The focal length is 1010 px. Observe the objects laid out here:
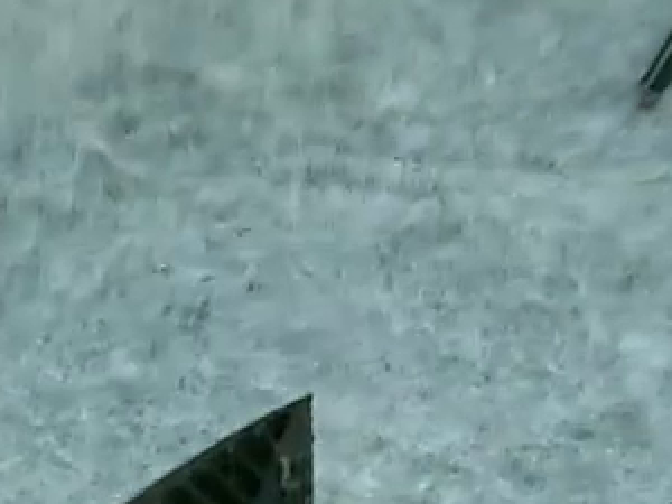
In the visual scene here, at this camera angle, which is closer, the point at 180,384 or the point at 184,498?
the point at 184,498

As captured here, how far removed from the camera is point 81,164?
0.16 metres

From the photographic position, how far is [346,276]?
159 millimetres

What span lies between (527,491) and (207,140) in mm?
75

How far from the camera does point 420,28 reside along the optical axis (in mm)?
158

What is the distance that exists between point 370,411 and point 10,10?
0.09 m

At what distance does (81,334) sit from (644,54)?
0.10 m

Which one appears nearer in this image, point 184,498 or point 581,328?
point 184,498

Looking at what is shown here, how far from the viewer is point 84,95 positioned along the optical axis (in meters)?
0.16

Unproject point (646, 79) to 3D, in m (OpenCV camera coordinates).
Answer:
(0.047, -0.026, 0.152)

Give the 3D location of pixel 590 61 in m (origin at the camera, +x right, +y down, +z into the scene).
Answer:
(0.039, -0.029, 0.155)

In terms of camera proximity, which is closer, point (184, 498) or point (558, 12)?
point (184, 498)

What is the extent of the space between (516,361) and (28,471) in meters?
0.08

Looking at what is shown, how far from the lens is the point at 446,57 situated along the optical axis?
0.16 meters

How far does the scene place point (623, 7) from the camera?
0.15m

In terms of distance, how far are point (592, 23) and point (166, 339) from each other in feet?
0.27

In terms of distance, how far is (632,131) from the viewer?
0.506ft

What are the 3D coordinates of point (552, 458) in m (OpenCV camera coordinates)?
(0.034, 0.032, 0.156)

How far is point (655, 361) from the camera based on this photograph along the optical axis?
154 mm

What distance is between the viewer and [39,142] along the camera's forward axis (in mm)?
165
